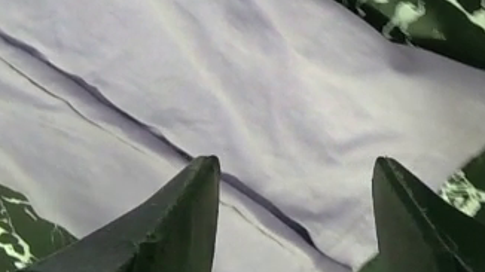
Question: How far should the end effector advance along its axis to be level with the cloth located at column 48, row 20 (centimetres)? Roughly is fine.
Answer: 15 cm in the pointing direction.

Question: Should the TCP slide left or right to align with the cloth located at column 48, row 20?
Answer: Left!

